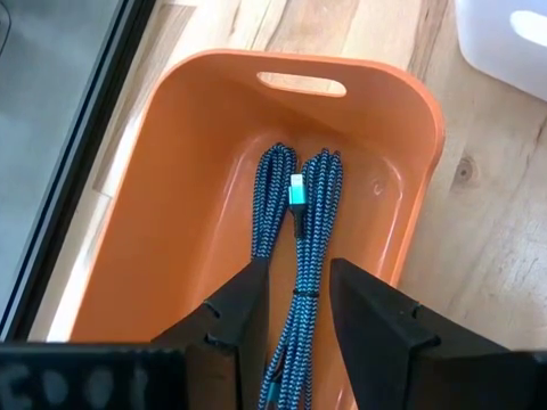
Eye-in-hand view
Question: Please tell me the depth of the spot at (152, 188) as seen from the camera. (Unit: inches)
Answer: 8

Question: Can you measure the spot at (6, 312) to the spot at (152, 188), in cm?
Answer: 21

